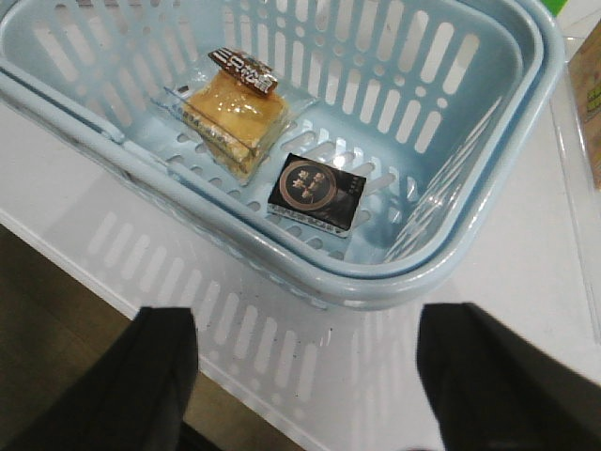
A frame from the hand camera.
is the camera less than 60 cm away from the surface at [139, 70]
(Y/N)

Y

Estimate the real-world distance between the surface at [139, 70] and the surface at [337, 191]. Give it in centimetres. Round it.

Estimated: 20 cm.

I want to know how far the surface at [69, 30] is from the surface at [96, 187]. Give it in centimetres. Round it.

Roughly 15 cm.

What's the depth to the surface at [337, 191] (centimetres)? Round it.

The camera is 39 cm from the surface at [337, 191].

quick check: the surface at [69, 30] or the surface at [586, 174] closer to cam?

The nearer one is the surface at [69, 30].

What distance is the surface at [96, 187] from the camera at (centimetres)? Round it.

43 cm.

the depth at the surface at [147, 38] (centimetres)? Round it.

Roughly 39 cm.

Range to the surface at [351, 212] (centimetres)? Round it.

I'd say 39 cm.

